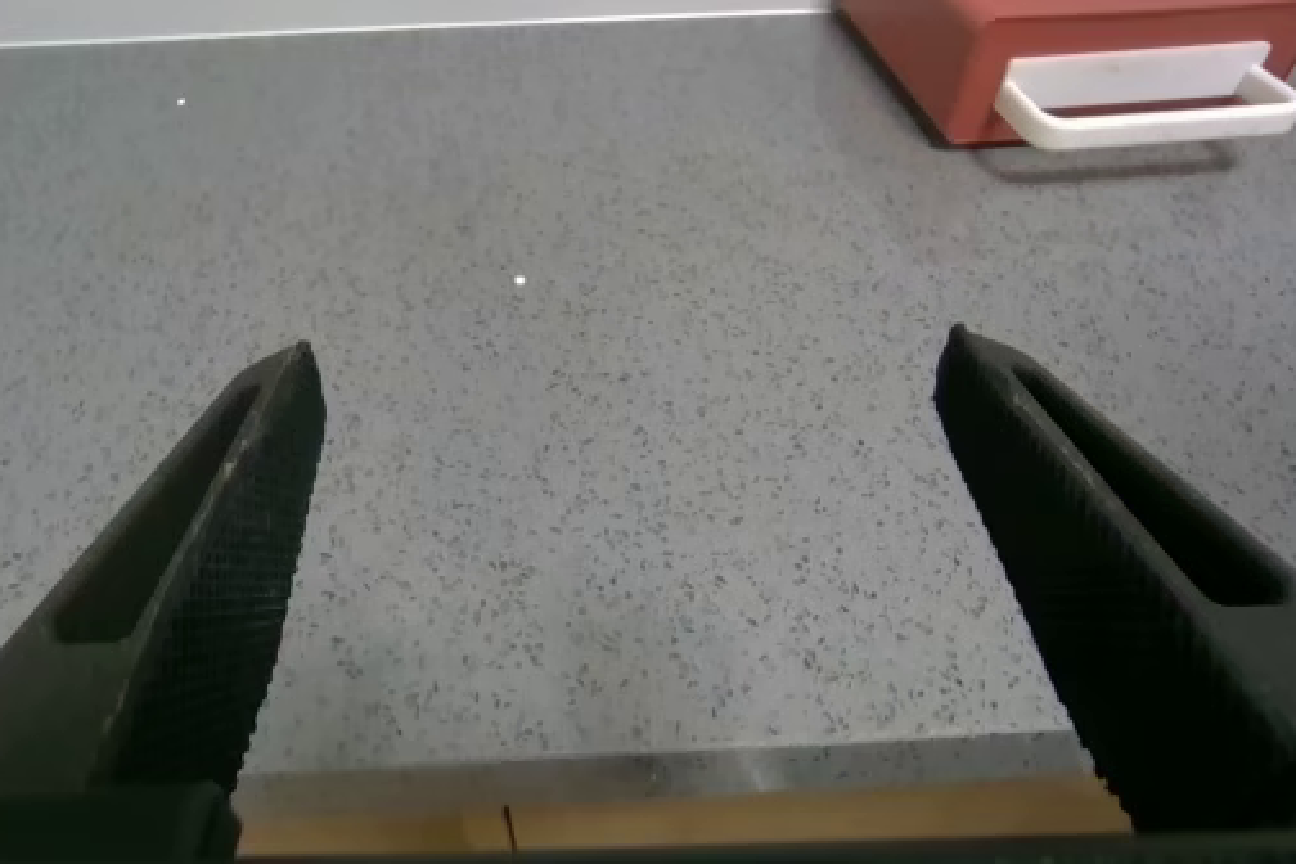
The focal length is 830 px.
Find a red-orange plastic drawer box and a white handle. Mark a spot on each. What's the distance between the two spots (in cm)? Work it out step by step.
Red-orange plastic drawer box: pixel (1032, 29), depth ≈ 44.4 cm
White handle: pixel (1163, 75), depth ≈ 46.6 cm
Gap across the image ≈ 8.8 cm
Depth gap = 46.6 - 44.4 = 2.2 cm
Straight-line distance = sqrt(gap across the image^2 + depth gap^2) = sqrt(8.8^2 + 2.2^2) = 9.1 cm
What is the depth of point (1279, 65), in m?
0.469
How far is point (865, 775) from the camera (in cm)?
26.0
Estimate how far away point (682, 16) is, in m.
0.646
